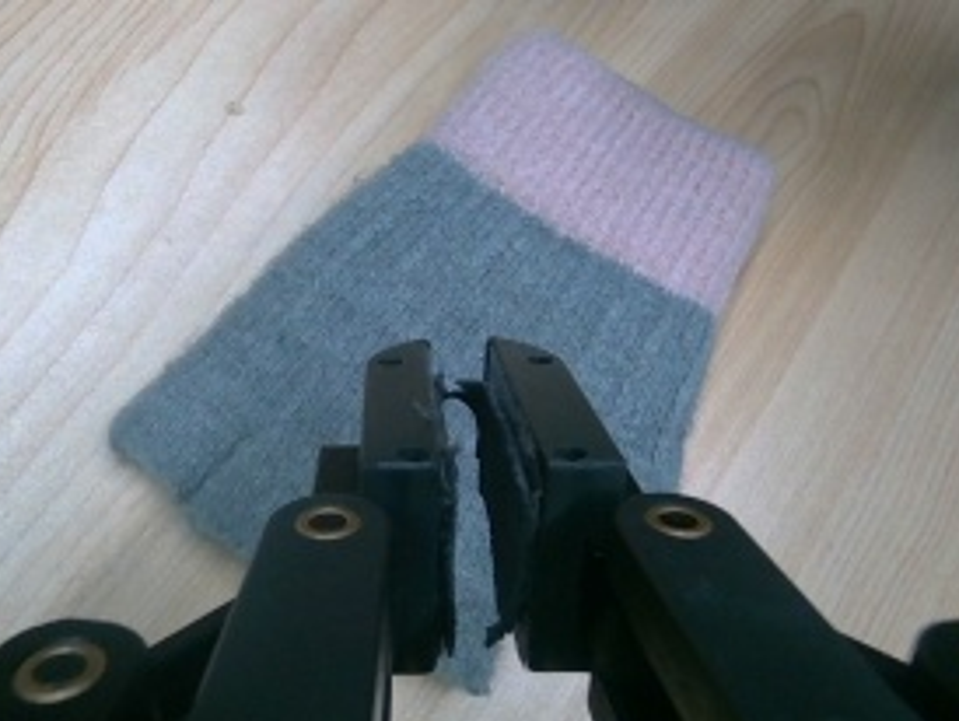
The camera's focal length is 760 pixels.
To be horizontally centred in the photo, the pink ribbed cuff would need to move left.
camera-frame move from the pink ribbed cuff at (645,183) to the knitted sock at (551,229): 0.03 m left, 0.02 m down and 0.01 m back
